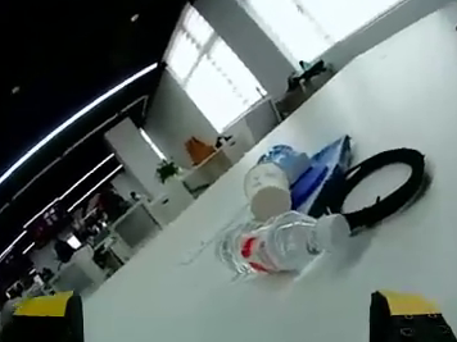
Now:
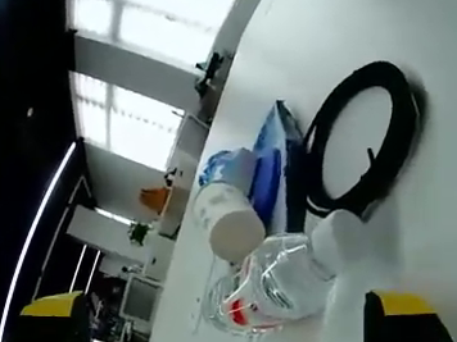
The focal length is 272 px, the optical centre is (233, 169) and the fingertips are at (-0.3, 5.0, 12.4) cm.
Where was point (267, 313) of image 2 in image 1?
[268, 253]
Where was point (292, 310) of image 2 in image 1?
[280, 262]
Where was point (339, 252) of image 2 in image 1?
[330, 239]
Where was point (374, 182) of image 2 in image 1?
[369, 215]
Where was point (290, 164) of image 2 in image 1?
[330, 180]
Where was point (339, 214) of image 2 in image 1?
[339, 217]
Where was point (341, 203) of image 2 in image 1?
[344, 215]
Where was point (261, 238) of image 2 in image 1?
[287, 210]
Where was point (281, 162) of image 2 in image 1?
[326, 176]
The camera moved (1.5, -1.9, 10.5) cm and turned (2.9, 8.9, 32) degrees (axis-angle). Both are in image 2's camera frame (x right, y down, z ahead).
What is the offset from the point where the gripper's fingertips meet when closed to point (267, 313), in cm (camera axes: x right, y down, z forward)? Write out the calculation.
Match in image 1: (268, 253)
Lens distortion: too large to triangulate
Estimated depth ≈ 16.8 cm
Right of the camera ≈ 2.3 cm
Down from the camera ≈ 9.9 cm
Offset = (right, down, depth) - fingertips = (2.3, 9.9, 16.8) - (-0.3, 5.0, 12.4) = (2.6, 4.9, 4.4) cm
Would the fingertips close on that exact spot? no
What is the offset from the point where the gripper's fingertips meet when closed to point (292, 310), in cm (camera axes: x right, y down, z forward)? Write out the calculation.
Match in image 1: (280, 262)
Lens distortion: too large to triangulate
Estimated depth ≈ 16.5 cm
Right of the camera ≈ 4.0 cm
Down from the camera ≈ 9.6 cm
Offset = (right, down, depth) - fingertips = (4.0, 9.6, 16.5) - (-0.3, 5.0, 12.4) = (4.3, 4.6, 4.1) cm
Would the fingertips close on that exact spot? no
